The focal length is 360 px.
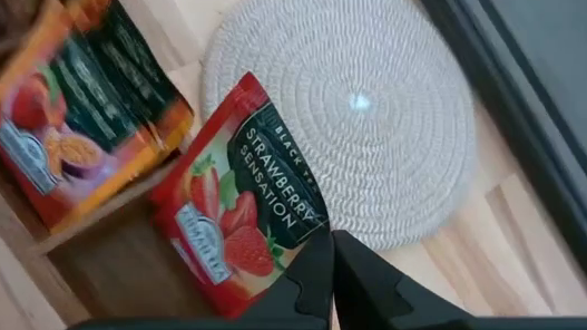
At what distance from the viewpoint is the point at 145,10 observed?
8.58 inches

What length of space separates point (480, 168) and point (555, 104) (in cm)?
169.1

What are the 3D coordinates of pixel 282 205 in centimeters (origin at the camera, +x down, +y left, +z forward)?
(1.4, 0.4, 12.1)

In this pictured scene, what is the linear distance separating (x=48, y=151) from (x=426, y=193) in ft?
0.693

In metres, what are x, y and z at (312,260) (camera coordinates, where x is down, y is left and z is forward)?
(0.022, -0.004, 0.082)

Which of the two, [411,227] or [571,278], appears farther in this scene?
[571,278]

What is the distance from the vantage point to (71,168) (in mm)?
143

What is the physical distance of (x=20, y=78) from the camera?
0.466ft

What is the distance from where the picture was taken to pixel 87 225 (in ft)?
0.450

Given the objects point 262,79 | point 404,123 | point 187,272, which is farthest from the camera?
point 404,123

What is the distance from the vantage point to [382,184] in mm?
231

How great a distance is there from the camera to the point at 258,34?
0.757 ft

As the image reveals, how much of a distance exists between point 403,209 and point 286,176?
13.5cm

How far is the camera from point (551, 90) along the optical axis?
5.264ft

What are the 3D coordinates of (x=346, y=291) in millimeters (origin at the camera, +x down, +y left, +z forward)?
(29, -12, 83)

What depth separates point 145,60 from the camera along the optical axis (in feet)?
0.460

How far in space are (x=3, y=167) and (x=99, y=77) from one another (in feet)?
0.196

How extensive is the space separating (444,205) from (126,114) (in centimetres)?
20.3

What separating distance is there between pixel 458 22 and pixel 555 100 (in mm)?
1690

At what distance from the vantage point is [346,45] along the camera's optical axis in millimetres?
250

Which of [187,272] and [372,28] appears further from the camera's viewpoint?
[372,28]

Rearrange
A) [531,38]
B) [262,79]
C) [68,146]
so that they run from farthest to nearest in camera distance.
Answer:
1. [531,38]
2. [262,79]
3. [68,146]
